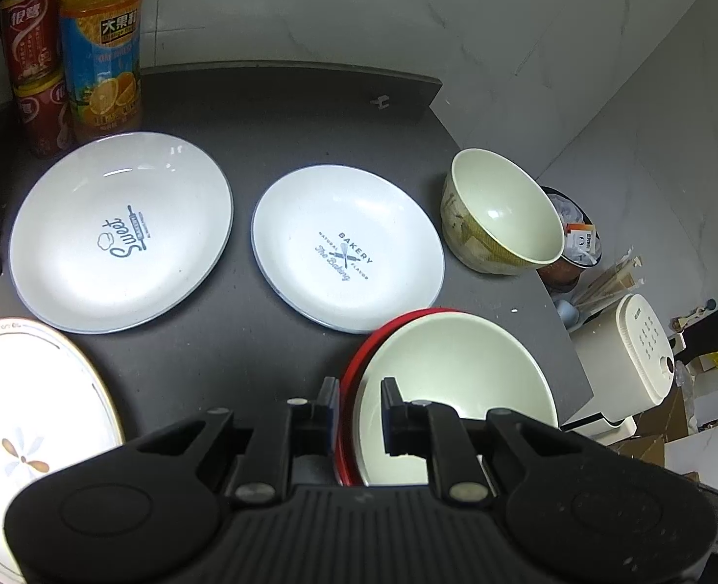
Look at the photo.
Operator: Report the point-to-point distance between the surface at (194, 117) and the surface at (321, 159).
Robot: 160 mm
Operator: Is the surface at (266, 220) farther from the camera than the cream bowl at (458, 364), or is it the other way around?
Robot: the surface at (266, 220)
